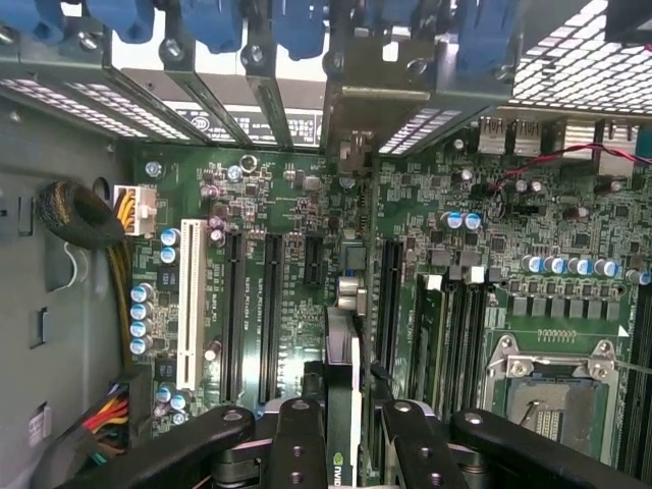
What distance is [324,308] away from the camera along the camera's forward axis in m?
0.213

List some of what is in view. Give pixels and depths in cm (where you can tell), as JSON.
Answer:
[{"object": "gpu", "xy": [341, 345]}, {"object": "processor socket", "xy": [555, 382], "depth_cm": 21.9}, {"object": "green motherboard", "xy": [276, 194], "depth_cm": 20.9}]

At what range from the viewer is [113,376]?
0.688 feet

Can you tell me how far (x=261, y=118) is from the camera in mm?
147

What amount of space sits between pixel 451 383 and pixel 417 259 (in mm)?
71

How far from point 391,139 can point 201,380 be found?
0.154 metres

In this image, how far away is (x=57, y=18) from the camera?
9.2cm

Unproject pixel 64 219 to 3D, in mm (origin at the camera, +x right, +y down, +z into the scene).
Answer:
(-94, -11, 144)

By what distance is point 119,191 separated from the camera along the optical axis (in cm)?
18.3

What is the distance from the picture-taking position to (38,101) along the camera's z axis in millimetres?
128

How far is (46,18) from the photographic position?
8.9 centimetres

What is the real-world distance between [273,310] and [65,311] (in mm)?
94

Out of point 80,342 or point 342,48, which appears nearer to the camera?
point 342,48

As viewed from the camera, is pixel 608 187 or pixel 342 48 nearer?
pixel 342 48

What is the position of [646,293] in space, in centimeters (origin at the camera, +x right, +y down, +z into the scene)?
(17.5, 2.4, 21.6)

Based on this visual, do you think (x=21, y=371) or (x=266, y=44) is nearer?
(x=266, y=44)

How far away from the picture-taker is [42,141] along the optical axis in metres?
0.147

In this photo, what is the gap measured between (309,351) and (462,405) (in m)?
0.089
